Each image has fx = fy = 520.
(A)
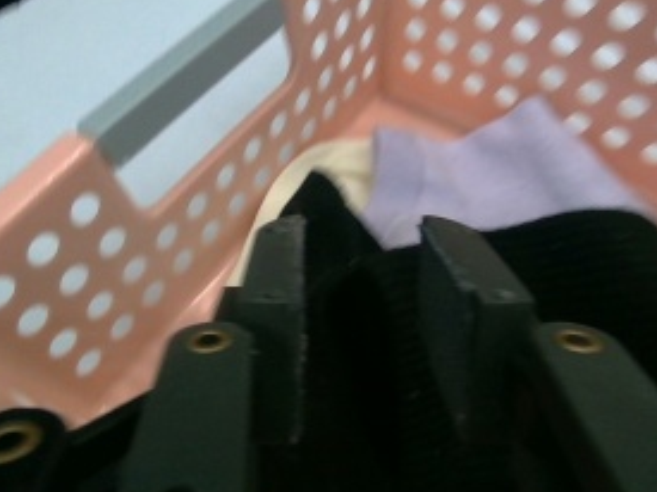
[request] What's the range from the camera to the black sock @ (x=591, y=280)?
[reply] 12.9 centimetres
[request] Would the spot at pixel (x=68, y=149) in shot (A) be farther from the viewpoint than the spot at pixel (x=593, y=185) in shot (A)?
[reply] No
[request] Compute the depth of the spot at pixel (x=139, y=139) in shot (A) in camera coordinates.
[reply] 14.7 centimetres
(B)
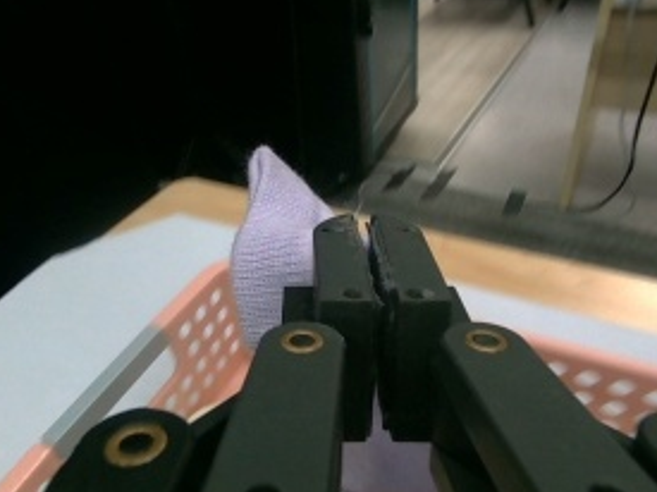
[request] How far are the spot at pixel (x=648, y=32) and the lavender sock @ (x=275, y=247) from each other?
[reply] 138.1 centimetres
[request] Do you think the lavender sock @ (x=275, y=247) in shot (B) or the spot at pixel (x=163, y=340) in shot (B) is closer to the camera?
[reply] The lavender sock @ (x=275, y=247) in shot (B)
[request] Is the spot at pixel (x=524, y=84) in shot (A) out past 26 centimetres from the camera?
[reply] No
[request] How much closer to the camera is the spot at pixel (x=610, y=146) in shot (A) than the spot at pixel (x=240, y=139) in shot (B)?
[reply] 131.3 centimetres
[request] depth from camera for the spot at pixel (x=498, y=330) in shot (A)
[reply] 7.6 centimetres
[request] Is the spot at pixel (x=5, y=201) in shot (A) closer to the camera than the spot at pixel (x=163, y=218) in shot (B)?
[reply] Yes
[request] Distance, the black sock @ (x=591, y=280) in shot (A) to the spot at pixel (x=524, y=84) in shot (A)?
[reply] 10.4 centimetres
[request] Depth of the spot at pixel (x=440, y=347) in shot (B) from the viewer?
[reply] 7.4 centimetres
